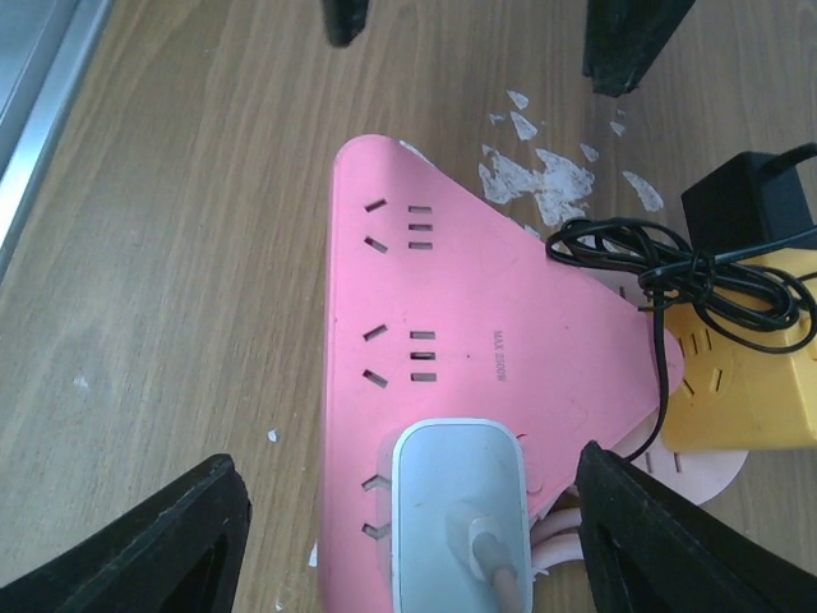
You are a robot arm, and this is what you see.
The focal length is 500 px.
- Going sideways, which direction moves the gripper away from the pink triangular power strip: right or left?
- left
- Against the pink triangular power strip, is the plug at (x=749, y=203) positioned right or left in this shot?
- right
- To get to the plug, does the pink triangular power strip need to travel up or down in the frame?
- up
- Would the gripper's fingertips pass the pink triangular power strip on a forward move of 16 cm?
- yes
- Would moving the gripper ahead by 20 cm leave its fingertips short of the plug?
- no
